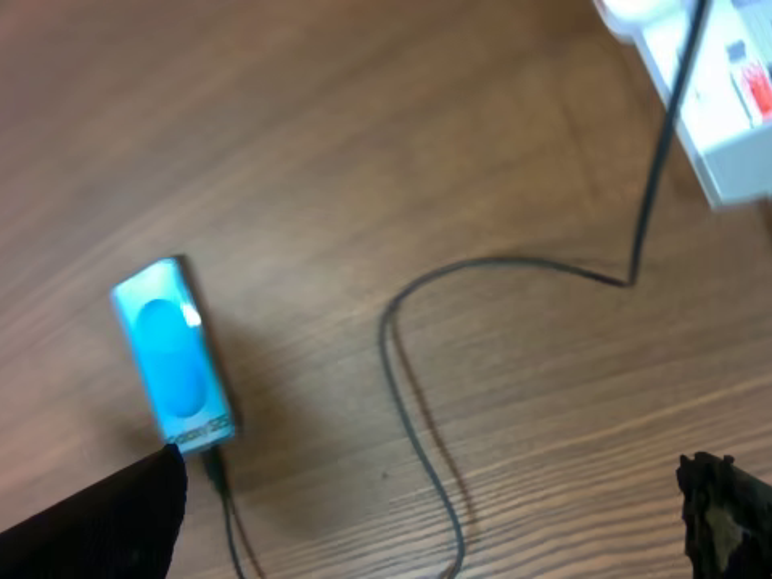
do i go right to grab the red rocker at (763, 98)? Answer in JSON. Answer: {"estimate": true}
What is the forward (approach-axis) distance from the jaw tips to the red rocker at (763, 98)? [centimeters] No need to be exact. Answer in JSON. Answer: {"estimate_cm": 21}
